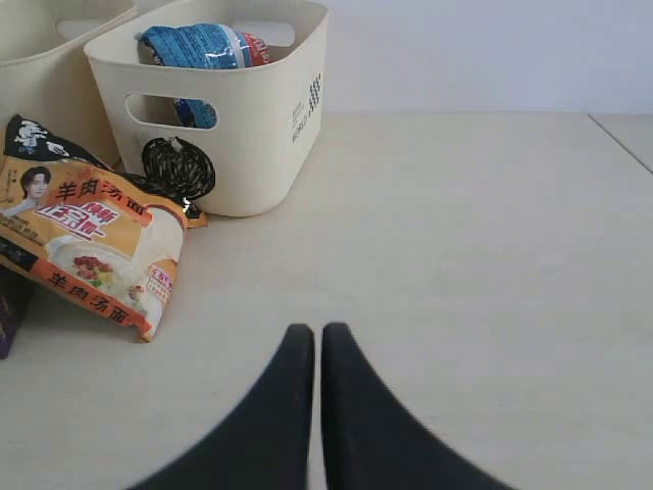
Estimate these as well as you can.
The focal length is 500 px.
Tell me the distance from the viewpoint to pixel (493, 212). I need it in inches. 18.8 inches
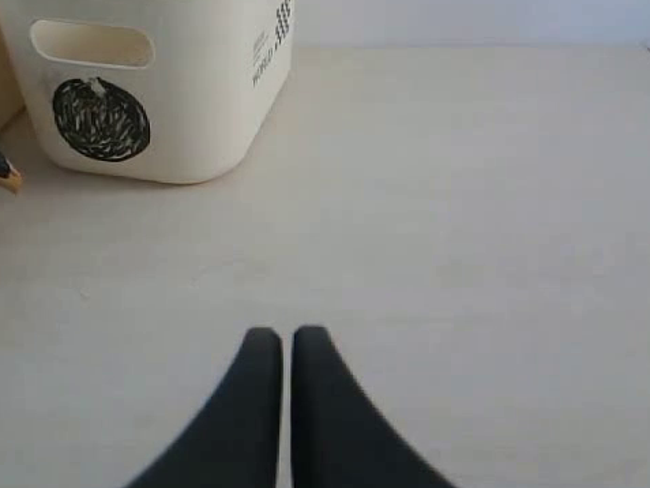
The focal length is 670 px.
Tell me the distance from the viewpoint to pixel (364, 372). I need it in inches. 13.5 inches
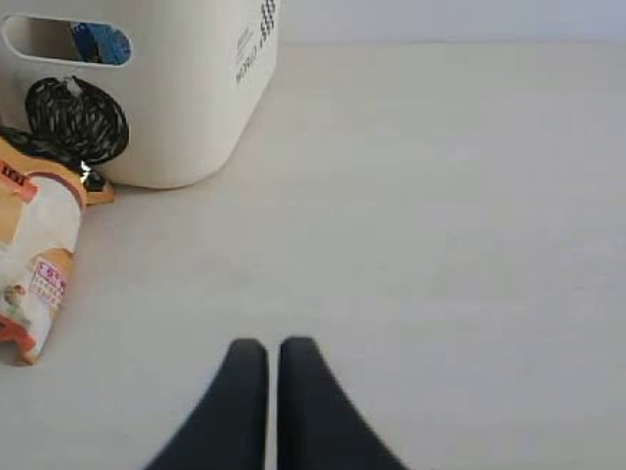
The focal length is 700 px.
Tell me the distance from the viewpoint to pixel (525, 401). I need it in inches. 13.3 inches
